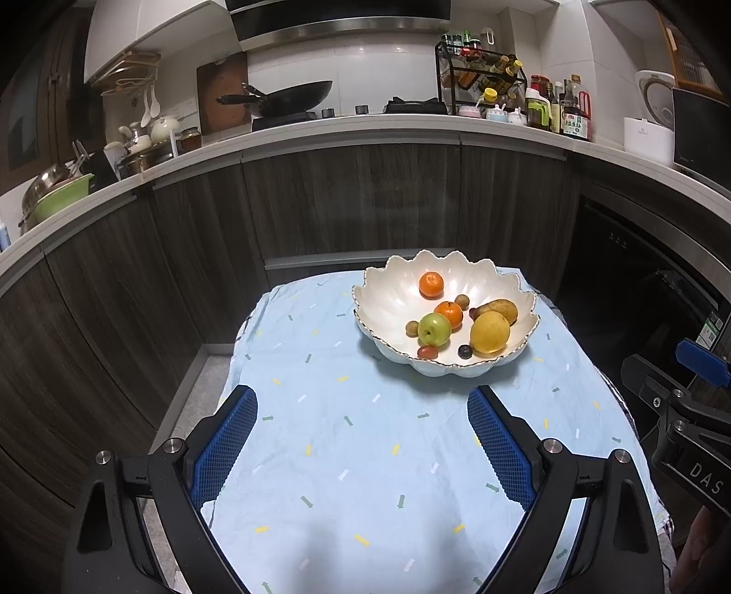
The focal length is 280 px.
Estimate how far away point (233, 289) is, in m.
0.886
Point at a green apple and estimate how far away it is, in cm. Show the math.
Pixel: (435, 328)
Opposite edges: (418, 330), (451, 330)
Size in the image = 451 - 418 = 33 px
Physical size ≈ 4.6 cm
Depth = focal length * physical size / size in the image = 280 * 4.6 / 33 = 39.0 cm
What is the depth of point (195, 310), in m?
0.943
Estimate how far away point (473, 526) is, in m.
0.195
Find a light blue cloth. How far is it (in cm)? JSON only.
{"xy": [343, 444], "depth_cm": 29.1}
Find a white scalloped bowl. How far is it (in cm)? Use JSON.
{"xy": [389, 299], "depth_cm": 48.3}
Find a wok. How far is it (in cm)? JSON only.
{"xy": [295, 99], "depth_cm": 70.2}
